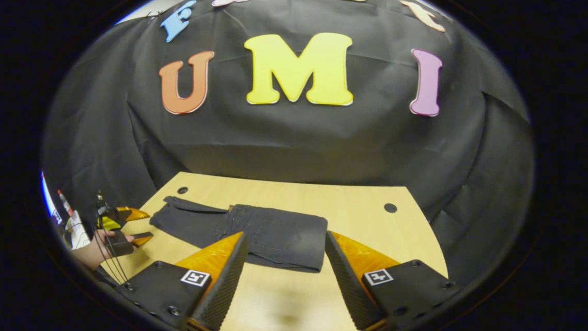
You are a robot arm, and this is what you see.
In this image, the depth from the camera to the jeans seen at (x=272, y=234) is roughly 0.40 m.
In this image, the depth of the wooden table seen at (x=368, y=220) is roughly 0.49 m.
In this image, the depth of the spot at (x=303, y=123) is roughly 0.54 m.
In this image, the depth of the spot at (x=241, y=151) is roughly 0.63 m.
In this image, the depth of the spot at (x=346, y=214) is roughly 0.52 m.
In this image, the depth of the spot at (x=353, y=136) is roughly 0.54 m.
